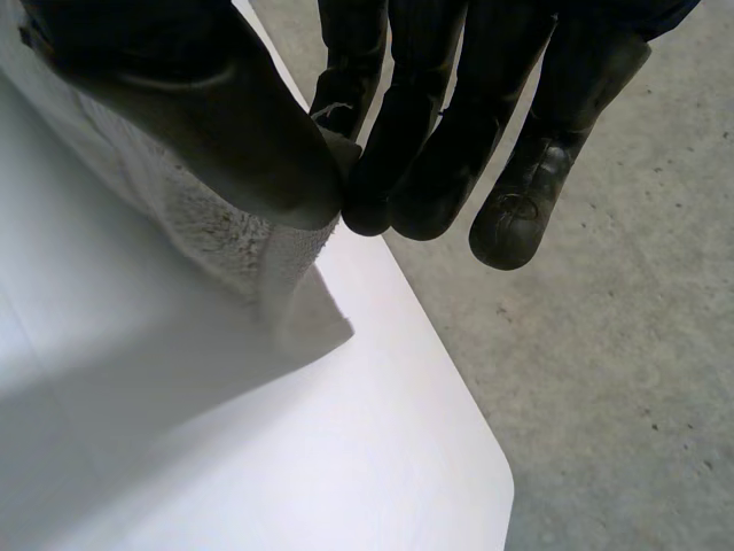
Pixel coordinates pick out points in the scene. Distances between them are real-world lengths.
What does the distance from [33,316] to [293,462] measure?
199 millimetres

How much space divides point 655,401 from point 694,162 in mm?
314

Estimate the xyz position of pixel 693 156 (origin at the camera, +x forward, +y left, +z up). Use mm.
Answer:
(550, -406, 141)

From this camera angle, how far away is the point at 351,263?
60.1 centimetres

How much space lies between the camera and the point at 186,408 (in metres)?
0.295

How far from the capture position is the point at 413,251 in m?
0.717

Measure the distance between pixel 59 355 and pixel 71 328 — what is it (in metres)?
0.018

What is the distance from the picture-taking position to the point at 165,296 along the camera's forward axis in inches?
12.91

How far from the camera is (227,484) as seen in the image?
0.289 m

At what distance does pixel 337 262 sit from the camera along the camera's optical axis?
57.2cm

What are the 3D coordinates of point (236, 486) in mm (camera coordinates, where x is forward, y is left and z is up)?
(293, 82, -140)

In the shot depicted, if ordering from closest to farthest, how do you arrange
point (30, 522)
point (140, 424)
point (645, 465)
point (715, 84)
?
1. point (30, 522)
2. point (140, 424)
3. point (715, 84)
4. point (645, 465)

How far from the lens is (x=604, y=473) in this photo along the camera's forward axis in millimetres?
645

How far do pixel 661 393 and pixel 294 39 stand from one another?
766 millimetres

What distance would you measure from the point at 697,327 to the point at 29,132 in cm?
72.6

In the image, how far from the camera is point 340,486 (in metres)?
0.367

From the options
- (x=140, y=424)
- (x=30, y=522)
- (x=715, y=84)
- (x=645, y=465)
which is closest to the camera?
(x=30, y=522)

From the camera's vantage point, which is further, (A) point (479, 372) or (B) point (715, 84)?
(A) point (479, 372)

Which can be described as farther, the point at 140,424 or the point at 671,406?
the point at 671,406

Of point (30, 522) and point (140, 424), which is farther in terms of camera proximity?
point (140, 424)

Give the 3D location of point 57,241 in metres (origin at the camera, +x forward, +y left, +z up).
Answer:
(0.279, 0.190, 0.019)

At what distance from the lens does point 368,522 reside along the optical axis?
37.5cm

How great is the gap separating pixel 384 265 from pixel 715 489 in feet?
1.741
